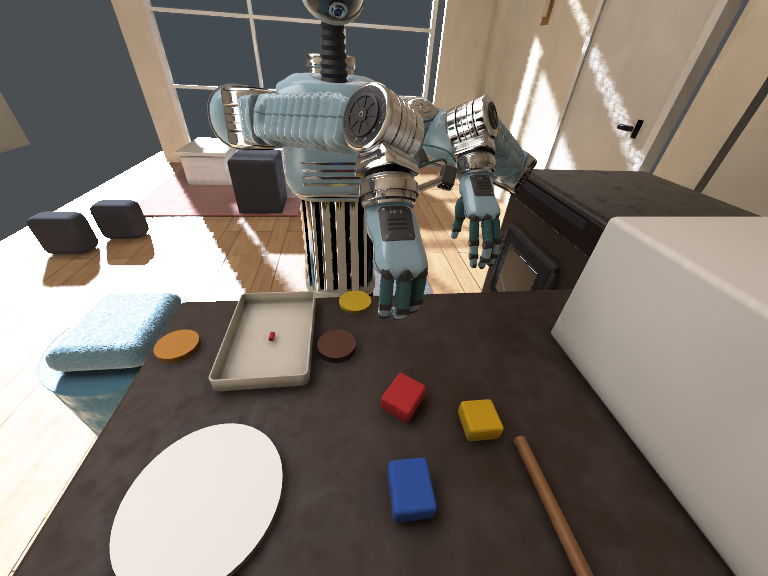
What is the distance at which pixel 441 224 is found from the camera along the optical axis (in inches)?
118.61

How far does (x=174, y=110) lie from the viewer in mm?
3782

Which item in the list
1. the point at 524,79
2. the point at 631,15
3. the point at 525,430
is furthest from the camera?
the point at 524,79

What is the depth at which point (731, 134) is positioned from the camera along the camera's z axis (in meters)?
1.373

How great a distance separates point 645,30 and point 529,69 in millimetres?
1310

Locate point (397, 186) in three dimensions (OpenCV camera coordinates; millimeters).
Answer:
(13, -101, 310)

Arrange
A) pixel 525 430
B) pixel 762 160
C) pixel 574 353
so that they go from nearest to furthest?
1. pixel 525 430
2. pixel 574 353
3. pixel 762 160

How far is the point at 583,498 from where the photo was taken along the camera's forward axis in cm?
39.9

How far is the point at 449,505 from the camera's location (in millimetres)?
385

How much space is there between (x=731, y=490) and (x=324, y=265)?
0.919 metres

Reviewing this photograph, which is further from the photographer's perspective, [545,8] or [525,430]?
[545,8]

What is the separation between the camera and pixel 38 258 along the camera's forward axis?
219.9 cm

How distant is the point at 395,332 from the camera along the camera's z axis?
621 millimetres

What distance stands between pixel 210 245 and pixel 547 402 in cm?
260.7

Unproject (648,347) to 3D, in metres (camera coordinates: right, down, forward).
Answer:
(0.365, 0.082, 0.430)

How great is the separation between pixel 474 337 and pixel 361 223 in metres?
0.529

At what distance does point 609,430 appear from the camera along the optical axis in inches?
18.75

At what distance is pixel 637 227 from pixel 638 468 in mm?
340

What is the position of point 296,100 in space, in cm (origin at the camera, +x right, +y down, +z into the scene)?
(-10.9, -23.3, 38.8)

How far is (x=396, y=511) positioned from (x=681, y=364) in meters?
0.391

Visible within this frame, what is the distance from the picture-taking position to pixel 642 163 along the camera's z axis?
185.6 centimetres

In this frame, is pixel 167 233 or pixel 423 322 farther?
pixel 167 233

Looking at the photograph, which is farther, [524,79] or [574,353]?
[524,79]
